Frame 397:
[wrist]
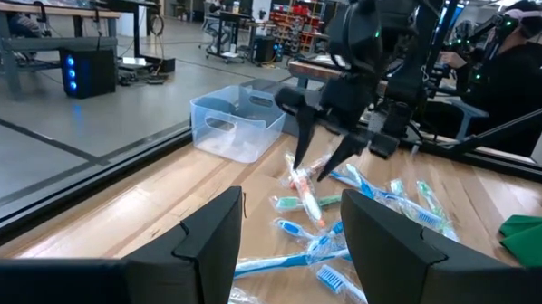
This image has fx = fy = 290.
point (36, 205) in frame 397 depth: 31 cm
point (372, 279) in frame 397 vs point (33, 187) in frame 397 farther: point (33, 187) in frame 397
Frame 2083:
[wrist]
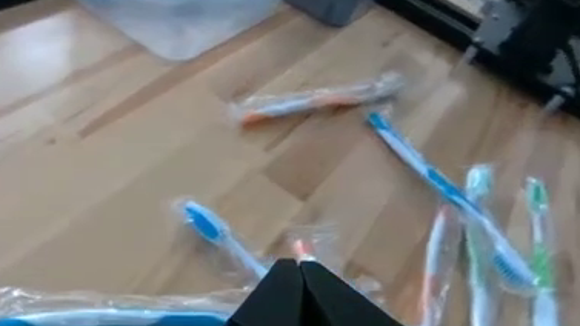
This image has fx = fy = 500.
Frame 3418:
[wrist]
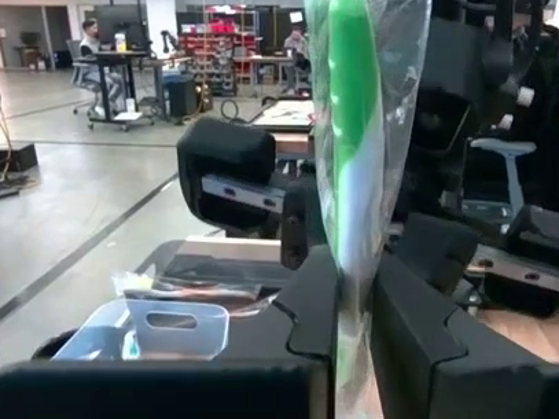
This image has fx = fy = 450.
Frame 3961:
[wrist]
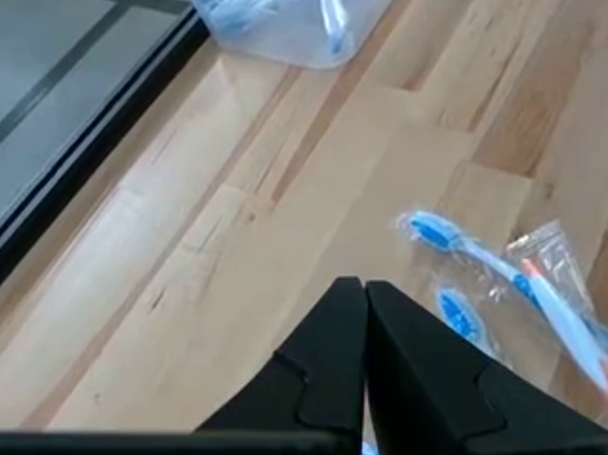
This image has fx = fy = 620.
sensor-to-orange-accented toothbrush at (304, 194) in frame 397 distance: 43 cm
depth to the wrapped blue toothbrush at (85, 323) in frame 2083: 22 cm
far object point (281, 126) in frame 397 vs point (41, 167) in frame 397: point (41, 167) in frame 397
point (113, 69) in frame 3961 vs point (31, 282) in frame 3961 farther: point (113, 69) in frame 3961
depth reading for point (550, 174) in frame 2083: 49 cm
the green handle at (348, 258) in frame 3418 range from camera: 9 cm
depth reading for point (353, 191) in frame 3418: 9 cm
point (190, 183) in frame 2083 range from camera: 31 cm
